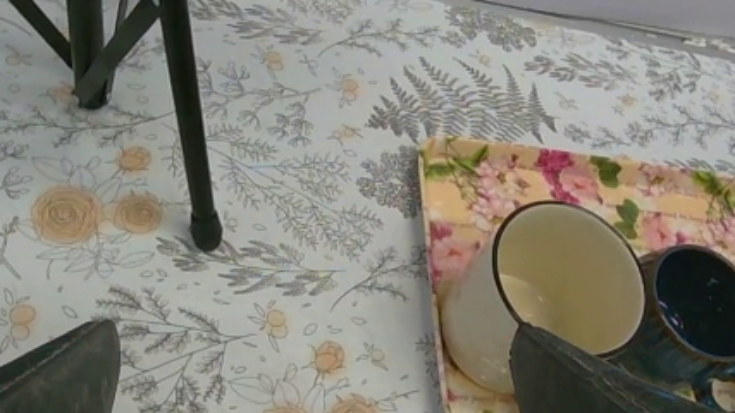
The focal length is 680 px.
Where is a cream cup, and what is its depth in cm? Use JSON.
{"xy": [560, 271], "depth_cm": 40.6}
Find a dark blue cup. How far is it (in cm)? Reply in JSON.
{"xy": [701, 329], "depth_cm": 42.7}
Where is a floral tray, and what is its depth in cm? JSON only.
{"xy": [663, 205], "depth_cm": 50.8}
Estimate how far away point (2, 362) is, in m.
0.350
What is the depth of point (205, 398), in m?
0.366
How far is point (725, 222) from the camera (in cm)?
51.7
